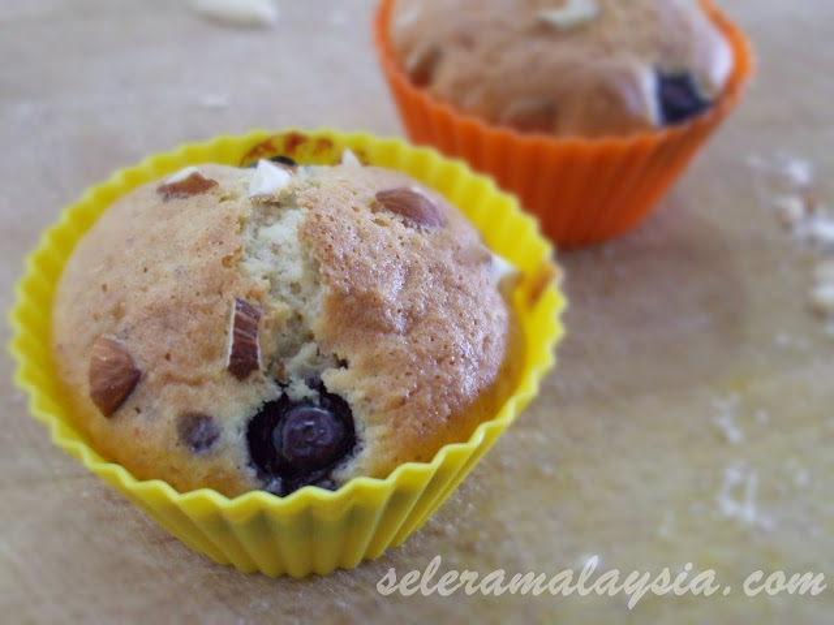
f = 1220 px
Q1. Give me the depth of the spot at pixel <632, 184>. Give it in metres. Answer in a sentence.
A1. It's roughly 0.213 m from the lens.

Q2. Give me the depth of the blueberry muffin at <283, 327>. Give it in metres. Answer in a sentence.
A2. It's roughly 0.150 m from the lens.

Q3. Give me the depth of the blueberry at <300, 440>. Give it in metres. Answer in a sentence.
A3. It's roughly 0.144 m from the lens.

Q4. Give me the depth of the dark blueberry on muffin at <679, 98>. Give it in metres. Answer in a sentence.
A4. It's roughly 0.209 m from the lens.

